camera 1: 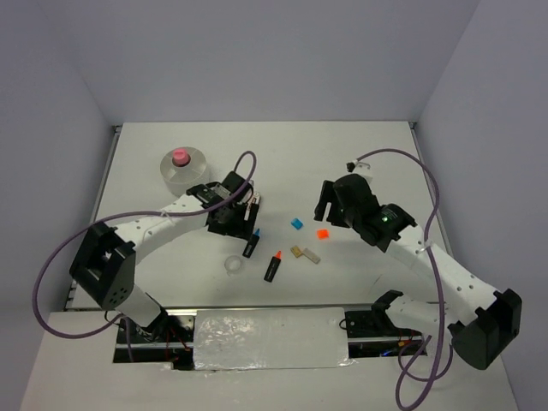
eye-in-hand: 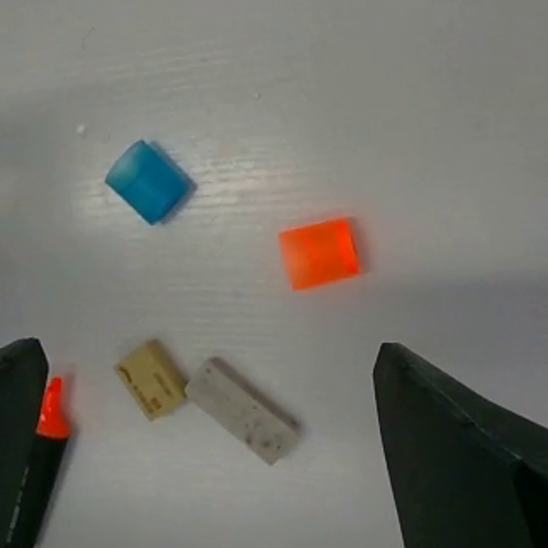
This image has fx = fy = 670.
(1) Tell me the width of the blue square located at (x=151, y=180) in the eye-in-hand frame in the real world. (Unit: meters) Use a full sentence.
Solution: The blue square located at (x=151, y=180) in the eye-in-hand frame measures 0.03 m across.
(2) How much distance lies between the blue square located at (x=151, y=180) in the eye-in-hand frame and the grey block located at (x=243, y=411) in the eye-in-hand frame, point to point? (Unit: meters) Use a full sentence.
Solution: The distance from the blue square located at (x=151, y=180) in the eye-in-hand frame to the grey block located at (x=243, y=411) in the eye-in-hand frame is 0.11 m.
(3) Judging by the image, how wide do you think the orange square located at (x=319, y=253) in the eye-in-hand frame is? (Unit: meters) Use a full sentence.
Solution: The physical width of the orange square located at (x=319, y=253) in the eye-in-hand frame comes out to 0.04 m.
